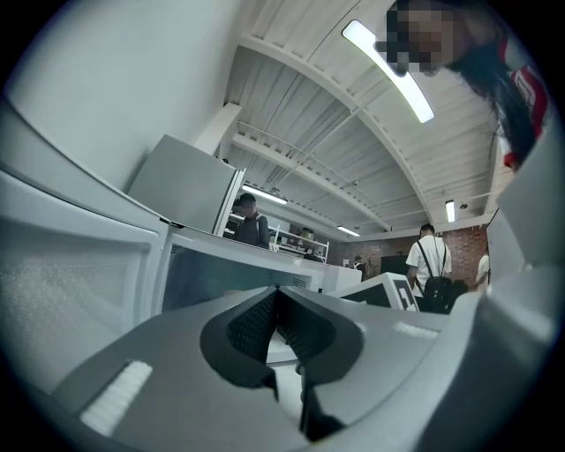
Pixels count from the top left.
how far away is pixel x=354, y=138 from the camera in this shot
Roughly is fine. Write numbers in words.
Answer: five feet
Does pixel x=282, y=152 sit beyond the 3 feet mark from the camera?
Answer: yes
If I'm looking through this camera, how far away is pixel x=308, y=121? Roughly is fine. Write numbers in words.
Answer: five feet
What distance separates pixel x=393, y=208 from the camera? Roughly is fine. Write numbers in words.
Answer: ten feet
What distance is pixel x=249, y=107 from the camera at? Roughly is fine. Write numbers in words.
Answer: five feet
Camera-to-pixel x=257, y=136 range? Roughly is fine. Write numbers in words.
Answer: seven feet
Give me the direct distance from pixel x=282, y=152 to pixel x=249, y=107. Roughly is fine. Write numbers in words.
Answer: three feet
